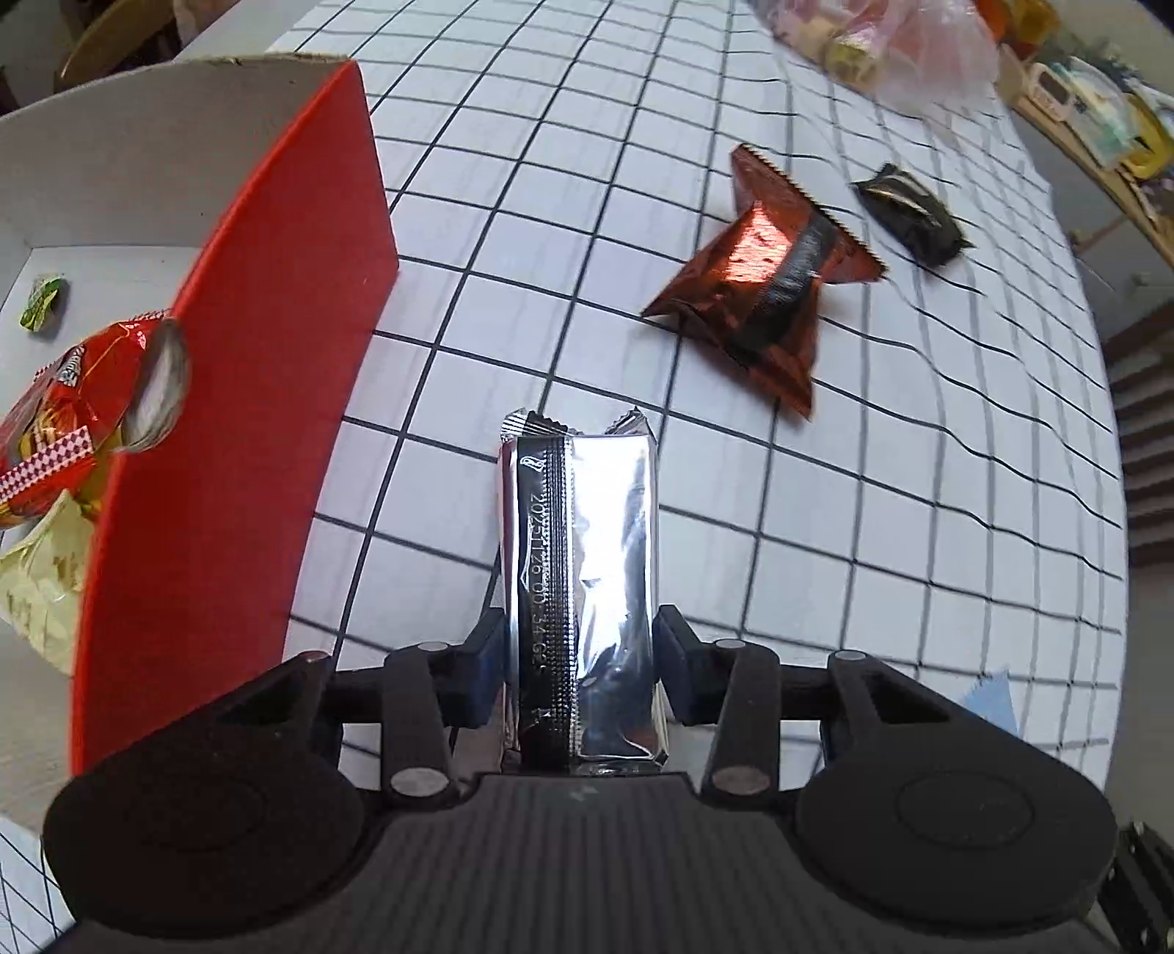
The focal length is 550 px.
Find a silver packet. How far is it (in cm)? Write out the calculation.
Location: (585, 704)
Endpoints: (504, 593), (656, 590)
Size in pixels = sqrt((656 - 504)^2 + (593 - 590)^2) = 152 px
True size ≈ 3.8 cm
Depth = focal length * true size / size in pixels = 550 * 3.8 / 152 = 13.8 cm
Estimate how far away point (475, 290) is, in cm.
21.7
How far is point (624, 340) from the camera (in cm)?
22.1
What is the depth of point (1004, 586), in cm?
22.1
